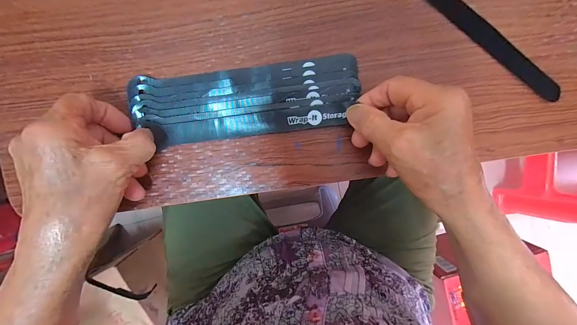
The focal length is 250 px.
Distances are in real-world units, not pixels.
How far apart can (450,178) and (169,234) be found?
325 mm

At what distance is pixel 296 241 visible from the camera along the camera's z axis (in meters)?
0.34

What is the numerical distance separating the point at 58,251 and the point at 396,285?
33.8 cm

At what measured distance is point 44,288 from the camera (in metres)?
0.15

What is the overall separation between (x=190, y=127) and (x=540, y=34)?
1.116 ft

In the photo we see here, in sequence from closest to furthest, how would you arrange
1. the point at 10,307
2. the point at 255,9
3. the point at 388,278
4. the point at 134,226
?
the point at 10,307
the point at 255,9
the point at 388,278
the point at 134,226

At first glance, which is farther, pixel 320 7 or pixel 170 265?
pixel 170 265

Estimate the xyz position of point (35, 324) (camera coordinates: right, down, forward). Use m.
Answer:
(-0.157, 0.100, 0.157)

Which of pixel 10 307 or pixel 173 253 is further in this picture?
pixel 173 253

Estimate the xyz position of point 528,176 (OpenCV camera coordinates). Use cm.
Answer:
(68.2, 4.0, 72.1)

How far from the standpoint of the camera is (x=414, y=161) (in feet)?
0.56

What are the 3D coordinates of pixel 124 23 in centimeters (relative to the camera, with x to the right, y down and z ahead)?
(-14.7, -12.5, 22.8)

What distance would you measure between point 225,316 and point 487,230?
0.24 metres

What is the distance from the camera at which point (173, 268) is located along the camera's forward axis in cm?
34.5

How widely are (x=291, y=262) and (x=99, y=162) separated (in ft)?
0.71

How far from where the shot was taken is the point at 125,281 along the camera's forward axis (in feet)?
1.80

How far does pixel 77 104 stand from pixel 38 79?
8.9 cm

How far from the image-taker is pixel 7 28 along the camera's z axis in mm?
223

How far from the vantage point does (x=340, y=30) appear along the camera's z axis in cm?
23.2

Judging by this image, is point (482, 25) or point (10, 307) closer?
point (10, 307)

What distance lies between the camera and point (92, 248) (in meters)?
0.17

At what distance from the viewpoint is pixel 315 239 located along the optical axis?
0.34 metres

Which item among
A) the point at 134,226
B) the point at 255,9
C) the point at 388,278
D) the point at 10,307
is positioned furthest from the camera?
the point at 134,226
